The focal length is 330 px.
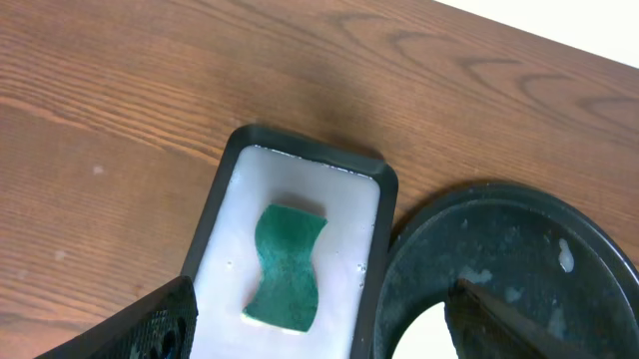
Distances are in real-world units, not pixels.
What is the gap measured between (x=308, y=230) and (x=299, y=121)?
141 mm

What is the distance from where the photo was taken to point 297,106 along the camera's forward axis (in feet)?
1.327

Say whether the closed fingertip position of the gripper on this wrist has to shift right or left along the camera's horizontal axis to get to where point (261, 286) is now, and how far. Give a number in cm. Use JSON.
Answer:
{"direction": "left", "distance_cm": 5.7}

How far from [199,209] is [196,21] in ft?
0.822

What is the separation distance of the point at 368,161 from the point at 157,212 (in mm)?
235

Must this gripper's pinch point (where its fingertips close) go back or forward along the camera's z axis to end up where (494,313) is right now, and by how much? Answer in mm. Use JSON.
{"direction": "back", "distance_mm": 23}

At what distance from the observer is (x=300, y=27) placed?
17.34 inches

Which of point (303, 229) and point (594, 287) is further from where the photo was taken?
point (594, 287)

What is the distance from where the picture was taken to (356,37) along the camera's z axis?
0.450m

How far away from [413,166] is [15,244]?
43.1 centimetres

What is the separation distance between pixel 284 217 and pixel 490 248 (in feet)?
0.817

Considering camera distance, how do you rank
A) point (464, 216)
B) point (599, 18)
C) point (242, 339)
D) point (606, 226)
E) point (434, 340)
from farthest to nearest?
point (599, 18)
point (606, 226)
point (464, 216)
point (434, 340)
point (242, 339)

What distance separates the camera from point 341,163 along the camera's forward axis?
373mm

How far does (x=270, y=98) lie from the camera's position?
15.83 inches

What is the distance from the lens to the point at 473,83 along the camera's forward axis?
1.501 ft

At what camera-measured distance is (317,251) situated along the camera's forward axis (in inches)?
13.88

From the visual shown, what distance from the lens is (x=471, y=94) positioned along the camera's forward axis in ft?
1.482

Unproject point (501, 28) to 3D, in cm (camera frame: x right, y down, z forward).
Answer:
(27.9, -23.5, 49.7)

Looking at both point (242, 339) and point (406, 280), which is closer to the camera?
point (242, 339)

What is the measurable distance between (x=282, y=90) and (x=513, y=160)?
31.9cm

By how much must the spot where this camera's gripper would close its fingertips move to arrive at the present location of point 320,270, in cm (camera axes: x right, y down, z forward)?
(0.0, 6.4, 25.2)

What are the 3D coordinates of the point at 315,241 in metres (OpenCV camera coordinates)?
(-0.007, 0.064, 0.334)

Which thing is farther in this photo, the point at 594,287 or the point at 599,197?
the point at 599,197

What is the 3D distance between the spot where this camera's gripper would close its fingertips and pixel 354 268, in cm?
26.8

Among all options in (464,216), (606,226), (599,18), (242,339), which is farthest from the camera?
(599,18)

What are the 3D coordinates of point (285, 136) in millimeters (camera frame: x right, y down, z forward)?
(-40, -48, 357)

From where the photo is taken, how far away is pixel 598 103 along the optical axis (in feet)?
1.585
